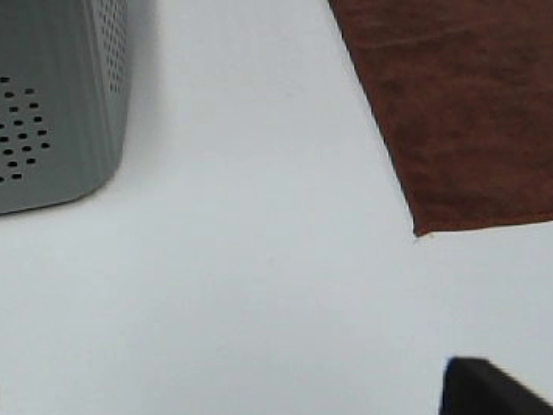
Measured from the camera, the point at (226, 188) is 48.2 cm away.
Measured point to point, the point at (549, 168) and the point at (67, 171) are 29.7 cm apart.
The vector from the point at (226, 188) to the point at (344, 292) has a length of 10.4 cm.
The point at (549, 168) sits 49.8 cm from the camera.
